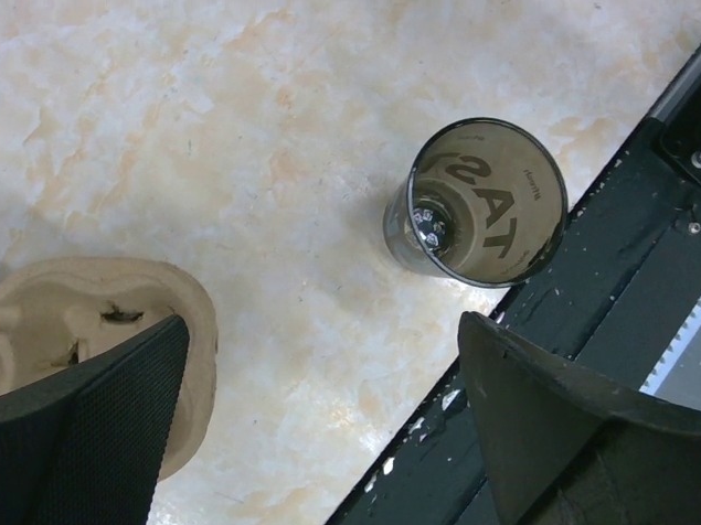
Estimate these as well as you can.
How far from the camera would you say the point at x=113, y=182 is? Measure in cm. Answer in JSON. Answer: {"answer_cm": 30}
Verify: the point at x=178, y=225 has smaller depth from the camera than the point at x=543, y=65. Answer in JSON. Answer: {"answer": true}
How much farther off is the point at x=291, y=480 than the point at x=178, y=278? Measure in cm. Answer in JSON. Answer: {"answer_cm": 9}
